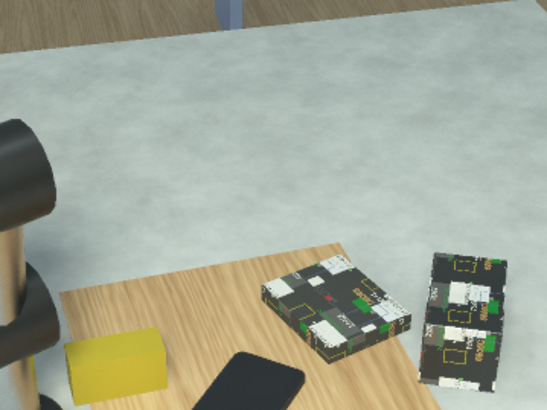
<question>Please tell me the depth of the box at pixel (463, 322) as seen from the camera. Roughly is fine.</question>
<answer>1.1 meters.</answer>
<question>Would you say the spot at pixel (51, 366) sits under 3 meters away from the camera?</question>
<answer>Yep.</answer>
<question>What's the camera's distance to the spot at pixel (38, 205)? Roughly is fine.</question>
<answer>0.9 meters.</answer>
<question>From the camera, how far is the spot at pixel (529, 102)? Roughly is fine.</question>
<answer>1.6 meters.</answer>
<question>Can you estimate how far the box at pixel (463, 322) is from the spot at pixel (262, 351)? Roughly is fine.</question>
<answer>0.2 meters.</answer>
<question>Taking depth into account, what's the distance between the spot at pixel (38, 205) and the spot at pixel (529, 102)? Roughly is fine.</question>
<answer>0.9 meters.</answer>
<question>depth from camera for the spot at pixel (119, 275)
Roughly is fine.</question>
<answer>1.3 meters.</answer>
